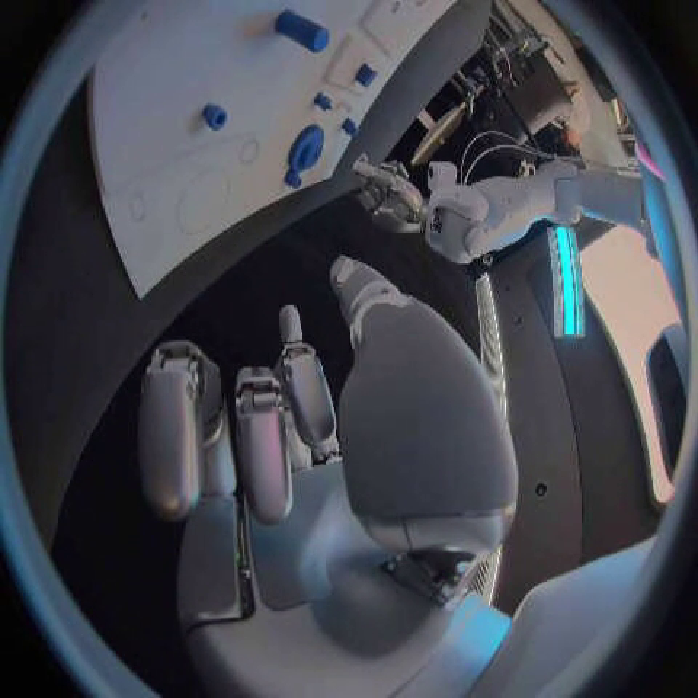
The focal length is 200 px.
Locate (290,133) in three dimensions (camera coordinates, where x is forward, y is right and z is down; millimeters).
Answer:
(178, -64, -209)

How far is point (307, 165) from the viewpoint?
23.2 centimetres

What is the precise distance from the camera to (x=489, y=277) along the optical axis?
224.5 cm

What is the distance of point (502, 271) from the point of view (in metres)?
2.06

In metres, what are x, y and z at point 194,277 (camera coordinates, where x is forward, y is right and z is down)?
(0.233, -0.219, -0.084)

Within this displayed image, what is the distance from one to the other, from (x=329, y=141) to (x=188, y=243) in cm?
25.4

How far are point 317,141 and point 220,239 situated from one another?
0.18m

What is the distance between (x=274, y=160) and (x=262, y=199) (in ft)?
0.19

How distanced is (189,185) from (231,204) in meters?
0.08

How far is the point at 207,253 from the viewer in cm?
23.3

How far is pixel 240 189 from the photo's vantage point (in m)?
0.19

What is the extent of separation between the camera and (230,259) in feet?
0.96

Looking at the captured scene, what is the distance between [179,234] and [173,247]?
0.01 meters

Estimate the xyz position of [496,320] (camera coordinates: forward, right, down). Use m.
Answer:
(1.822, 1.742, -0.253)

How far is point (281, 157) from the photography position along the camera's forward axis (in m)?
0.20

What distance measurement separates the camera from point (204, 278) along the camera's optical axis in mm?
258

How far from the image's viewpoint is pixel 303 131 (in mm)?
192
